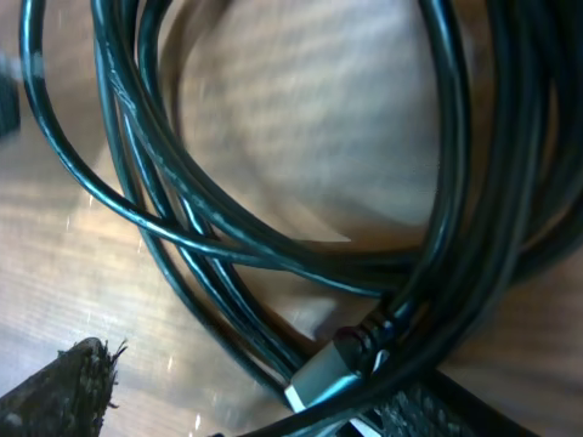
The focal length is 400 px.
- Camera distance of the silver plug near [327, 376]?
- It's roughly 8.6 centimetres from the lens.
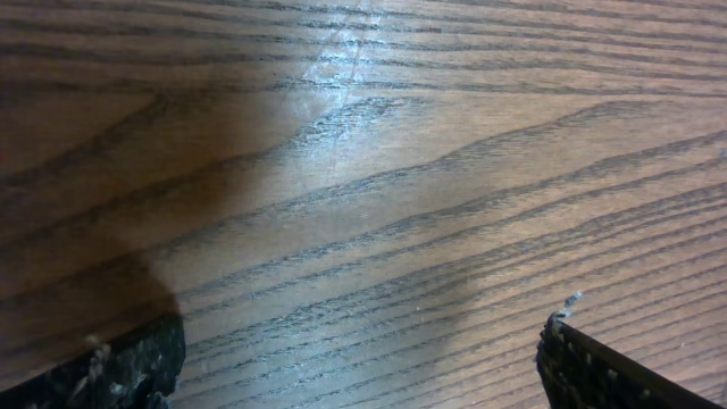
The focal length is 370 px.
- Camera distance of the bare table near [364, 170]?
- It's roughly 10.1 centimetres from the lens.
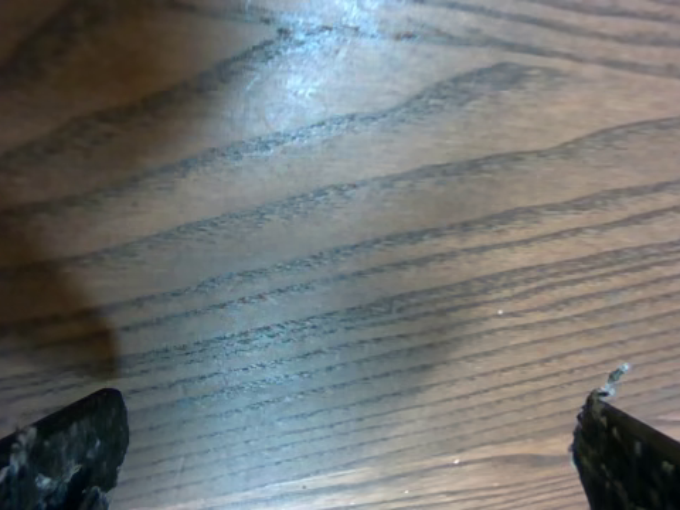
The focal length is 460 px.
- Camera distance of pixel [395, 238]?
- It's roughly 11.1 centimetres from the lens.
